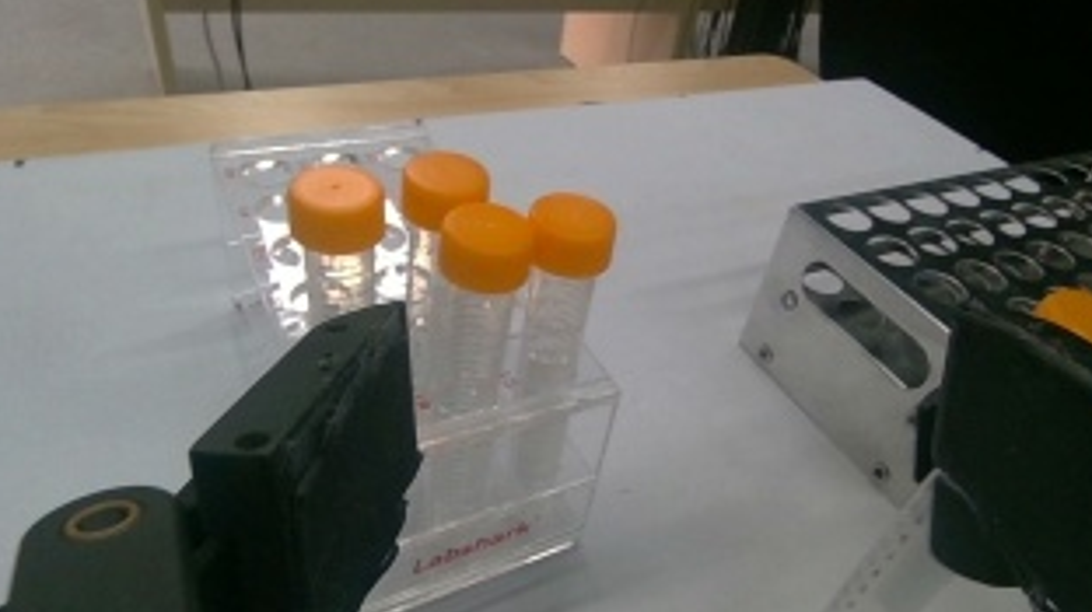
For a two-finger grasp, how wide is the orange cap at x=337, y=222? about 0.8 in
